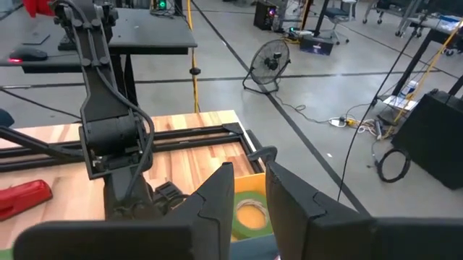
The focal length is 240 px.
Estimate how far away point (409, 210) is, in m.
1.687
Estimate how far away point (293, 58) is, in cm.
384.0
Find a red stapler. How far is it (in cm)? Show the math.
Location: (23, 196)
Edge pixels: (16, 185), (27, 208)
Apparent size = sqrt((27 - 16)**2 + (208 - 185)**2) = 25 px
True size ~ 5.6 cm
Distance = focal length * true size / apparent size = 240 * 5.6 / 25 = 53.8 cm
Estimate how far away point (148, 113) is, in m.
2.308
